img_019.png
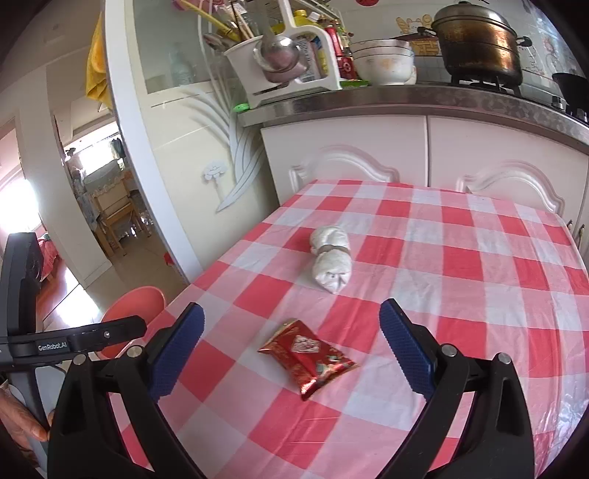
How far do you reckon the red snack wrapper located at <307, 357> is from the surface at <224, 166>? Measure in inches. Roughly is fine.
21 inches.

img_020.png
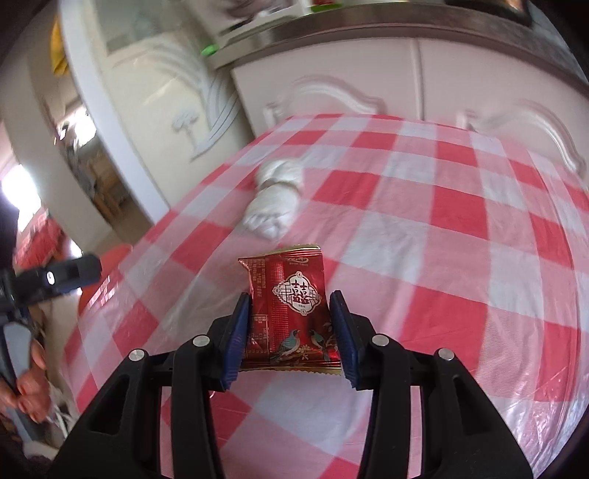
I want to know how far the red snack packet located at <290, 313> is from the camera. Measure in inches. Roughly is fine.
4 inches.

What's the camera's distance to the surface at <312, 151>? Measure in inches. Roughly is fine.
11 inches.

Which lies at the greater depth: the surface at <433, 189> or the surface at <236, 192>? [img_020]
The surface at <236, 192>.

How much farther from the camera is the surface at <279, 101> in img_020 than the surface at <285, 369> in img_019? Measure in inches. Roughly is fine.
10 inches.

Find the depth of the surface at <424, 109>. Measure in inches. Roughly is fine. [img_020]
11 inches.

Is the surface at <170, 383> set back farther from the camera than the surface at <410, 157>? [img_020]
Nope.

